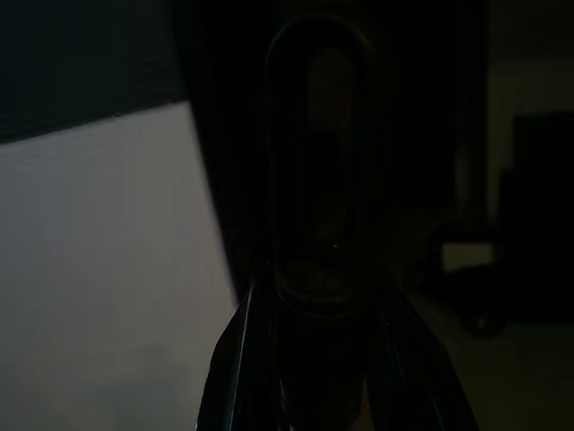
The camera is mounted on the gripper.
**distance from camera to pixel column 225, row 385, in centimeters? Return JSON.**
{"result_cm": 7.1}

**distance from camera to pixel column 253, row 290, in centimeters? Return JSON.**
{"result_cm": 7.5}

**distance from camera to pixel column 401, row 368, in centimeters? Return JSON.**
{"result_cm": 7.3}

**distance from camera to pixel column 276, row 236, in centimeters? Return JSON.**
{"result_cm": 8.4}

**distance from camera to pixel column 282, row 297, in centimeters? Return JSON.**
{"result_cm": 7.7}

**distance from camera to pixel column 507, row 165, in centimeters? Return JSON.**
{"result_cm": 13.1}

